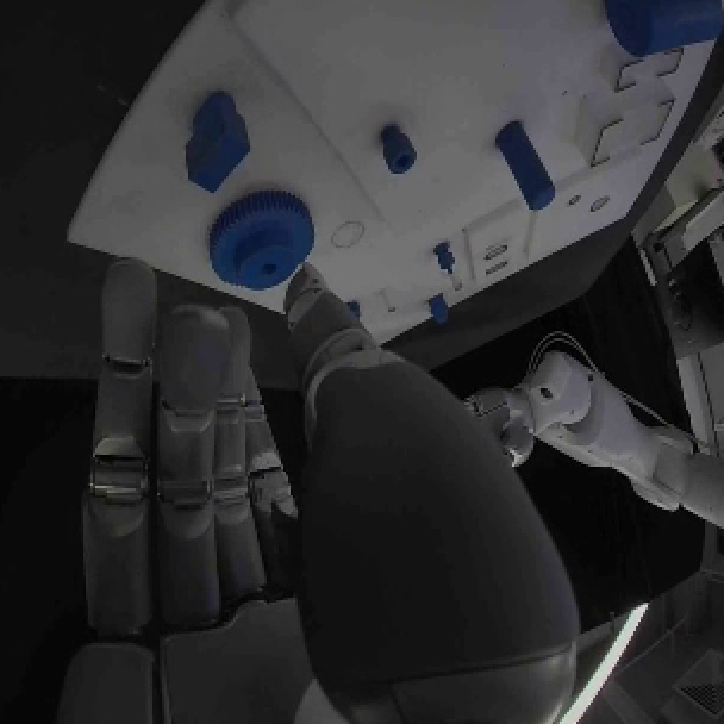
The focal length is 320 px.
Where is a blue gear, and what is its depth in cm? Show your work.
Location: (258, 241)
Edge pixels: (261, 191), (261, 289)
Size in the image = 289 - 191 = 98 px
Actual size ≈ 4.9 cm
Distance from the camera = focal length * actual size / size in the image = 320 * 4.9 / 98 = 16.0 cm
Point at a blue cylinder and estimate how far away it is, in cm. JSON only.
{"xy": [510, 141], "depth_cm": 12.4}
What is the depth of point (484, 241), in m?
0.244
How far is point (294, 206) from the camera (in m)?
0.153
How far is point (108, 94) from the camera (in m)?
0.079
